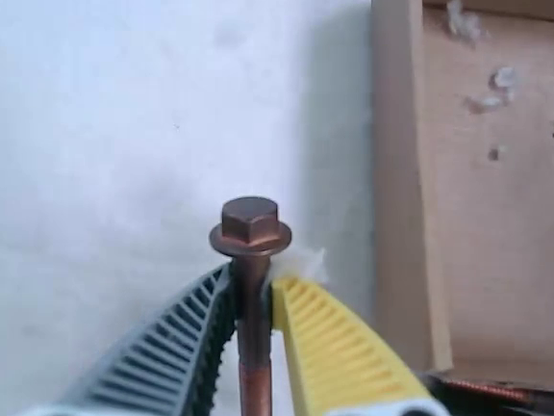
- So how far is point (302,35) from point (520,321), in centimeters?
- Roughly 16.7cm.
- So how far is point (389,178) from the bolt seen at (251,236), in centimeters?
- Roughly 8.2cm.
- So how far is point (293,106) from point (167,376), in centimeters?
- Roughly 15.2cm.
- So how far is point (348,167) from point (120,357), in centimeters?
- Roughly 13.8cm.
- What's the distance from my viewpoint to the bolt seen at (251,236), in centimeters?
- 11.7cm, roughly.
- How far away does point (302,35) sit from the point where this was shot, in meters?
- 0.225m.
